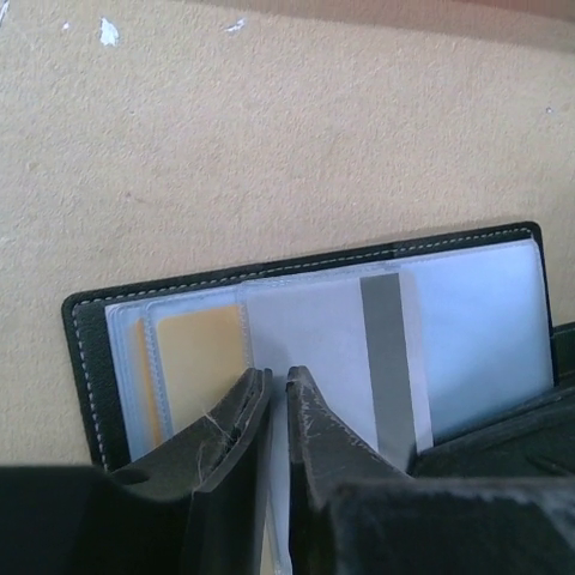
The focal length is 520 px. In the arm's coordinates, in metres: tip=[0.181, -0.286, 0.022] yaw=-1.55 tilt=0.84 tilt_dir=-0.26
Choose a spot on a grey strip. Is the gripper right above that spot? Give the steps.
Grey strip: pixel (380, 288)
Spot straight below the gripper: (265, 370)
Error right in the image ≈ 0.036 m
Error up in the image ≈ 0.025 m
Image right, in the arm's axes = (cos(yaw), sin(yaw)) = (cos(-1.55), sin(-1.55)) = (0.021, -1.000)
Image up, in the arm's axes = (-sin(yaw), cos(yaw)) = (1.000, 0.021)
Move = error right × image right + error up × image up = 0.036 × (0.021, -1.000) + 0.025 × (1.000, 0.021) = (0.026, -0.035) m
New position = tip + move = (0.181, -0.286) + (0.026, -0.035) = (0.207, -0.321) m
Distance to move = √(0.026² + (-0.035)²) = 0.044 m
Lined up (within 0.02 m)? 0.044 ≥ 0.02, so no
